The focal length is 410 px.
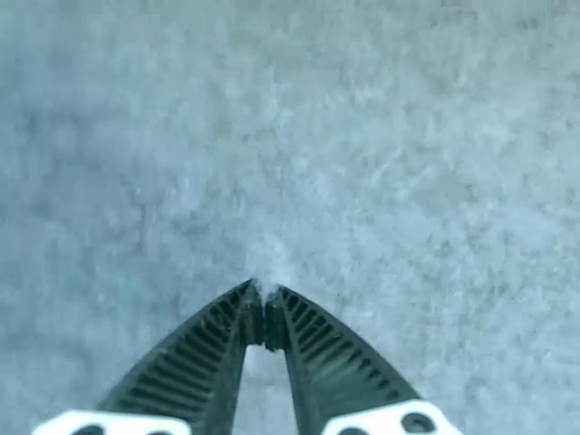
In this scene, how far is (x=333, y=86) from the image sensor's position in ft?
0.619

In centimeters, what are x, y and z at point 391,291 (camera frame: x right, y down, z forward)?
(3.9, 3.1, 17.4)

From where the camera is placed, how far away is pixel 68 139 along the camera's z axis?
0.566 ft

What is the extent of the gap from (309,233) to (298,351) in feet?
0.262

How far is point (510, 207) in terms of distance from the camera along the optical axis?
0.615 ft

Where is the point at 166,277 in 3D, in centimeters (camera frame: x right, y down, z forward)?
(-5.4, 2.4, 16.5)

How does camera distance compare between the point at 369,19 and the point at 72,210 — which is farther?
the point at 369,19

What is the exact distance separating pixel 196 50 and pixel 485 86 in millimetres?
137

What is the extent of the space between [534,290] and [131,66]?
0.203 m

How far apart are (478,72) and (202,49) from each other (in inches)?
5.17

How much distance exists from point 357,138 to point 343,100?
0.019m

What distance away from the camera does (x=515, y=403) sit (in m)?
0.172

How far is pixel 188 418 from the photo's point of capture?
0.078 m

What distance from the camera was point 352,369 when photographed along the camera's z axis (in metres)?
0.091

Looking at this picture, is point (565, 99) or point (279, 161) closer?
point (279, 161)

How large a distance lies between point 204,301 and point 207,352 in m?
0.070

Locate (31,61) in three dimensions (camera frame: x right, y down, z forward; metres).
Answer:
(-0.117, -0.068, 0.178)

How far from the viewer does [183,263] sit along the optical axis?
16.6 cm

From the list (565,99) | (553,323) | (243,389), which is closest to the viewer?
(243,389)

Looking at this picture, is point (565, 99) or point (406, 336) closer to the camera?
point (406, 336)

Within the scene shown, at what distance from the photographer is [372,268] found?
0.573 feet

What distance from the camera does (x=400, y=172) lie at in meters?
0.184

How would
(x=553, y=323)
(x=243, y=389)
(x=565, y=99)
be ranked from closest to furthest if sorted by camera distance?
(x=243, y=389)
(x=553, y=323)
(x=565, y=99)
